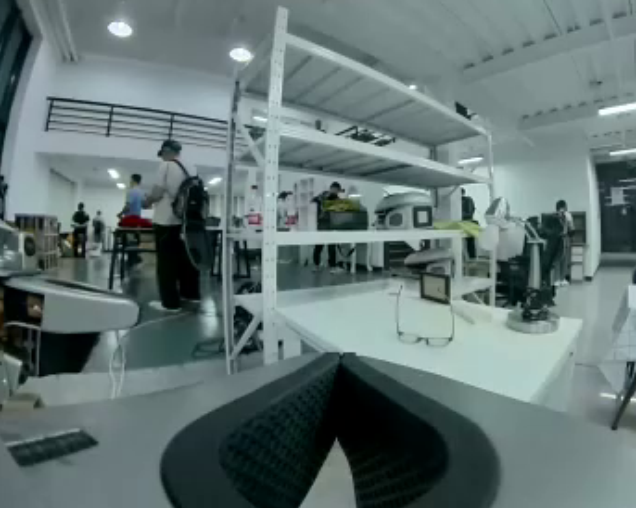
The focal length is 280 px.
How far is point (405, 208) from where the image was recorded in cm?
168.6

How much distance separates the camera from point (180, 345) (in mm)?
1713

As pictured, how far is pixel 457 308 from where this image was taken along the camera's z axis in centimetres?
85.1

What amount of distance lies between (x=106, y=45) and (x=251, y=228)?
6.48m

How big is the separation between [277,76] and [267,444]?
1.16m

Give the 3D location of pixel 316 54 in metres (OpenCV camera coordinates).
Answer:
(-0.023, -0.871, 1.043)

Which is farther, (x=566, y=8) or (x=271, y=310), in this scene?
(x=566, y=8)

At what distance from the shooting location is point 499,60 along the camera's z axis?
6.993 feet

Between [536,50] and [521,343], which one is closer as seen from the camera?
[521,343]

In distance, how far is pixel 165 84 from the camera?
17.795 ft

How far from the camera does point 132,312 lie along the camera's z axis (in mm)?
206

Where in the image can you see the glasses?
(438, 340)

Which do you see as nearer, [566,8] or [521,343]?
[521,343]

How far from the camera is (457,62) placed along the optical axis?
2393 mm

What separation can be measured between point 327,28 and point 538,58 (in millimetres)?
2100

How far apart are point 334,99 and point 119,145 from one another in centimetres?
615.4

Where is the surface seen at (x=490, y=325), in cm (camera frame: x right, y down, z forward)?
(48.0, 21.5, 70.7)

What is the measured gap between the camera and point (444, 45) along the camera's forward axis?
214.2cm
